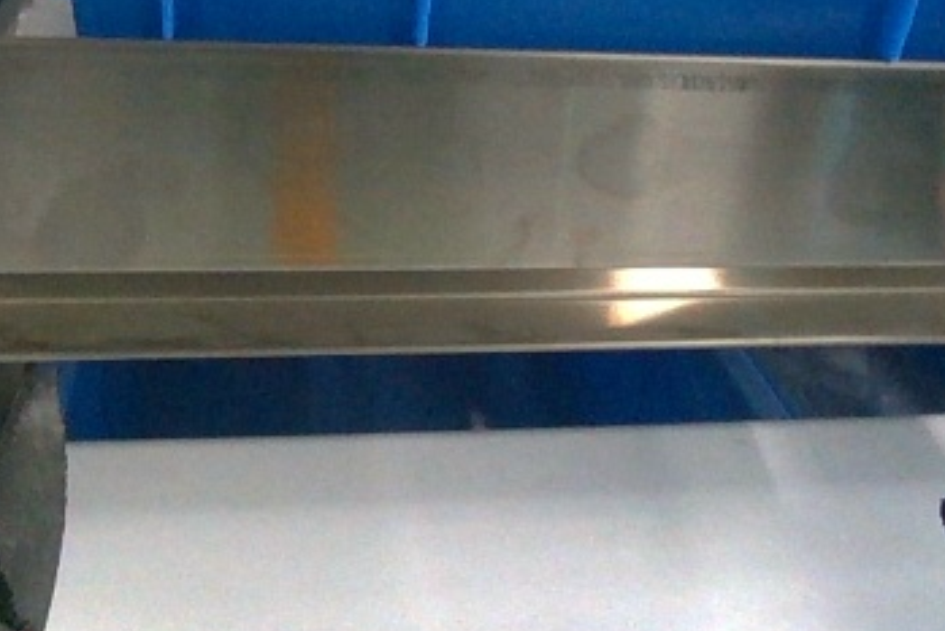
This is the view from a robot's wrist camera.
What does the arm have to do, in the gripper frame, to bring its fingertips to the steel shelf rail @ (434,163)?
0.004 meters to the right, 0.061 meters down, 0.198 meters forward.
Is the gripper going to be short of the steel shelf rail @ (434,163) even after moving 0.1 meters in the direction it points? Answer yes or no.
Yes.
